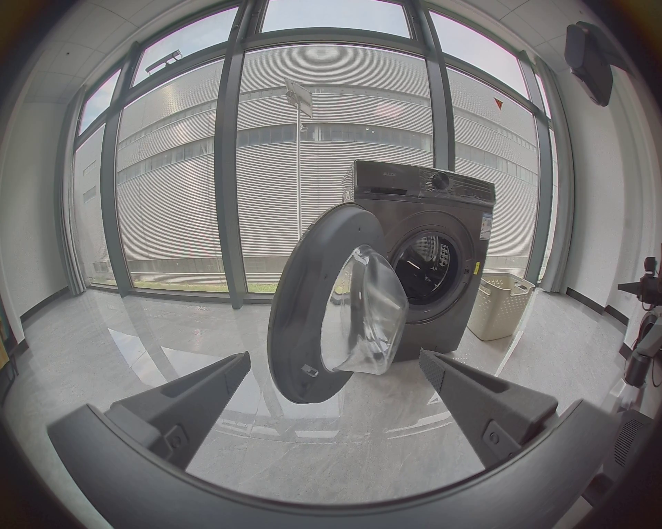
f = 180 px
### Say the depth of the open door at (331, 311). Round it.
28 cm.

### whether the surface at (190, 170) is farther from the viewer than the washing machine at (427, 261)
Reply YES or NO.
YES.

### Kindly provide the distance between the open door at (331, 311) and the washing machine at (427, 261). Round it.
61 cm.

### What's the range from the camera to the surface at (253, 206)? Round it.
115 cm.

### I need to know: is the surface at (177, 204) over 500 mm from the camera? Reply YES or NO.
YES.

